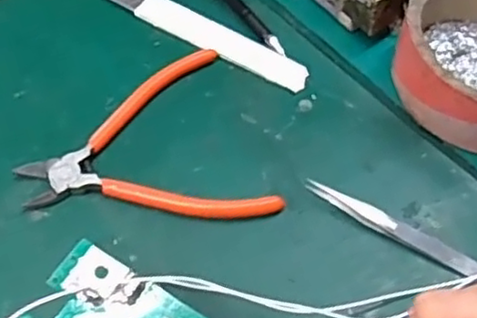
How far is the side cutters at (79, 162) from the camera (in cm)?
40.4
